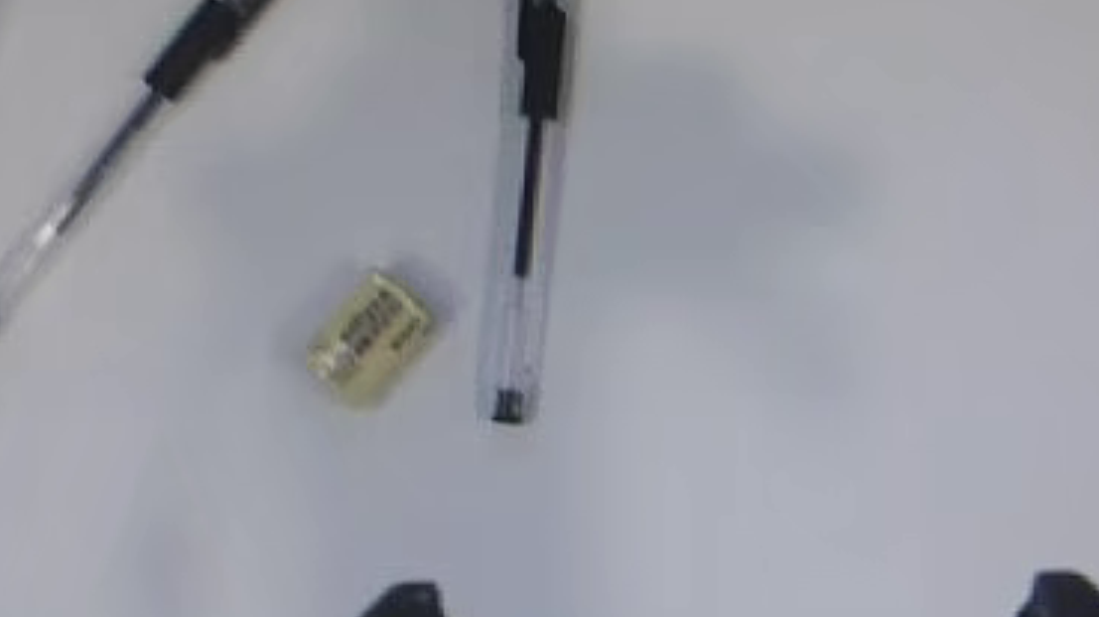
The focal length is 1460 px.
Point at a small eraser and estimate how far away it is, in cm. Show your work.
Location: (367, 332)
Endpoints: (332, 388), (416, 287)
Size in the image = √((416 − 332)² + (388 − 287)²) = 131 px
Actual size ≈ 3.4 cm
Distance from the camera = focal length × actual size / size in the image = 1460 × 3.4 / 131 = 37.9 cm
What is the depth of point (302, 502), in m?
0.392
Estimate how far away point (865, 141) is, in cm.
40.1
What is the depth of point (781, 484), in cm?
39.0
